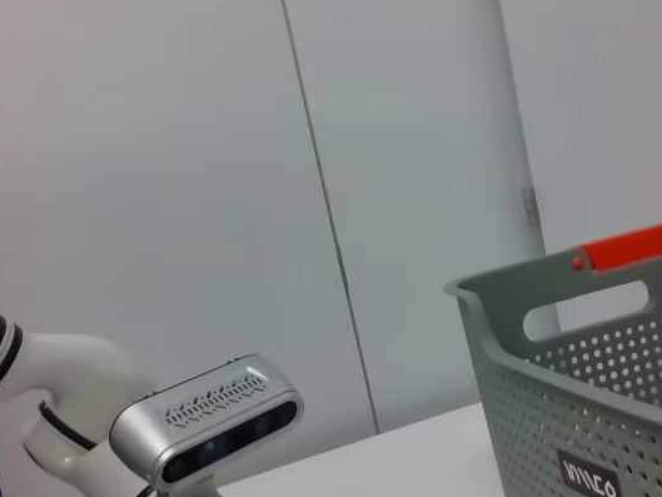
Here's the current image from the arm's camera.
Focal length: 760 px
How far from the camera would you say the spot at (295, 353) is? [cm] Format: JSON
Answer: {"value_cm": 86.1}
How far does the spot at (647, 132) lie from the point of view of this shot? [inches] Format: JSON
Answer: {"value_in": 28.5}
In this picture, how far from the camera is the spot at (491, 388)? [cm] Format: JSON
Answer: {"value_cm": 50.6}
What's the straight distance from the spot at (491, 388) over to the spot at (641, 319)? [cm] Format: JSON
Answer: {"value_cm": 17.9}
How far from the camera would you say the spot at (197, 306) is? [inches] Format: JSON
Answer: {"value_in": 32.6}
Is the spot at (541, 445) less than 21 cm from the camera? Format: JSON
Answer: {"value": false}
